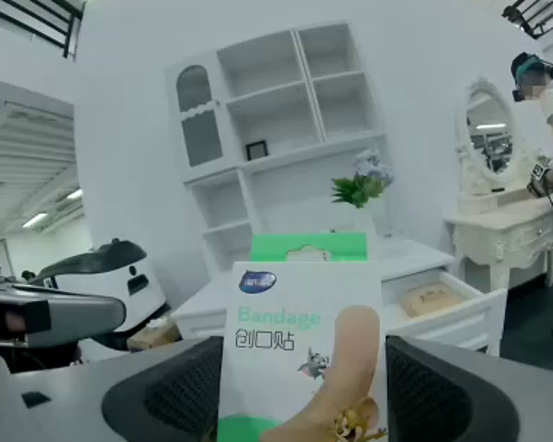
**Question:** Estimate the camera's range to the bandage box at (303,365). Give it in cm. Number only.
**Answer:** 7.2

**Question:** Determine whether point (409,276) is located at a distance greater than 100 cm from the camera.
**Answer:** No.

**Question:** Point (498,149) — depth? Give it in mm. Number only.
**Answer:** 1030

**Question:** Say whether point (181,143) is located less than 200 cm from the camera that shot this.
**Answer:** Yes.

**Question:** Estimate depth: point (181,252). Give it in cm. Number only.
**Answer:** 139.1

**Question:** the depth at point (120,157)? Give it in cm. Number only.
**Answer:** 139.9

